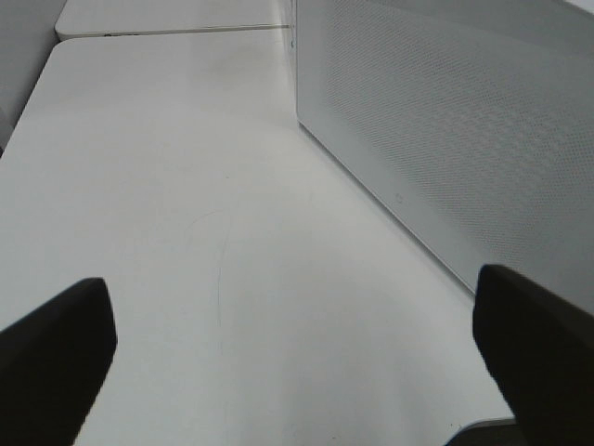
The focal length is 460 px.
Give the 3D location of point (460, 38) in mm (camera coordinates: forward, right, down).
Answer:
(297, 106, -106)

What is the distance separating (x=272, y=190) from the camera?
48.2 cm

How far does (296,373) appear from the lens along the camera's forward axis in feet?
1.17

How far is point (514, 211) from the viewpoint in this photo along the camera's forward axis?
31.7 centimetres

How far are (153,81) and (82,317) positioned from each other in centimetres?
55.9

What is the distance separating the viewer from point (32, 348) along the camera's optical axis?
0.09m

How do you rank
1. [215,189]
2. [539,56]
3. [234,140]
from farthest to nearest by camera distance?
[234,140] > [215,189] > [539,56]

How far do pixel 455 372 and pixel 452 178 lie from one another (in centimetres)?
14.9

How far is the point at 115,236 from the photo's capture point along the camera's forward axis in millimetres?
445

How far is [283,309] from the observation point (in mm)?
391

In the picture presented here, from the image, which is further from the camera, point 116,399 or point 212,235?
point 212,235

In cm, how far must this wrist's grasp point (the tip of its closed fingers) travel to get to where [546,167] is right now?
22.8

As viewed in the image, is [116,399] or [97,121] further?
[97,121]

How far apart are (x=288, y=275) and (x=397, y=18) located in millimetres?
230

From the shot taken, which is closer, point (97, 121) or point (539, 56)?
point (539, 56)

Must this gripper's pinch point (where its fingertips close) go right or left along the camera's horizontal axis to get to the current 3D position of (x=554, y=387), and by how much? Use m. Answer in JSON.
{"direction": "right", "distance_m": 0.051}

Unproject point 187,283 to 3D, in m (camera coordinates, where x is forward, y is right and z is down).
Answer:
(0.410, -0.097, 0.072)

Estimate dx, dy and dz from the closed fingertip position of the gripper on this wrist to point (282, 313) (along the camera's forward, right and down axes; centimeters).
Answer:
(26.9, -1.1, 6.2)

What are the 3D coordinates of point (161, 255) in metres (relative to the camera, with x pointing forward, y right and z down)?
(0.430, -0.125, 0.049)

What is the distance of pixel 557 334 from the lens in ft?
0.29

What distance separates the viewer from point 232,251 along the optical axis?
1.415 ft

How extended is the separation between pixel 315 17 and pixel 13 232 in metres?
0.36

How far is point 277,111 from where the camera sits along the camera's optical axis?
567 millimetres

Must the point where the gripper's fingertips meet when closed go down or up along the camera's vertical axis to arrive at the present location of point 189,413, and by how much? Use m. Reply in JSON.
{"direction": "down", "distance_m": 0.122}

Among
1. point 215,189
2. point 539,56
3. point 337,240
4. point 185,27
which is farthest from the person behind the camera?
point 185,27

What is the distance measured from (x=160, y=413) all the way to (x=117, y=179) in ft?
0.84
